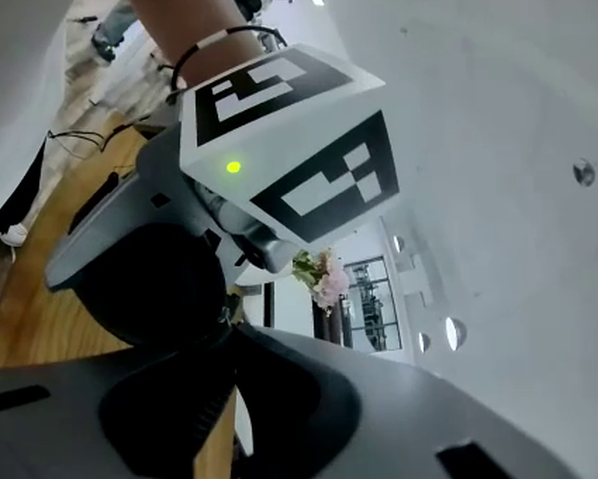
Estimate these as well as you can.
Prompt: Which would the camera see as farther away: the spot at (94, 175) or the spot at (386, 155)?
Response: Farther: the spot at (94, 175)

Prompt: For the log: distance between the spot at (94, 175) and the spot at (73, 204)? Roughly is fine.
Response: Close to 8 centimetres.

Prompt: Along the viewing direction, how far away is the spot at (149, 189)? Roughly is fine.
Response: Roughly 9 centimetres.

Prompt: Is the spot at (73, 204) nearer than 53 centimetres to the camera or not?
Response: Yep

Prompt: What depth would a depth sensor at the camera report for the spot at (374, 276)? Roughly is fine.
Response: Its depth is about 672 centimetres.

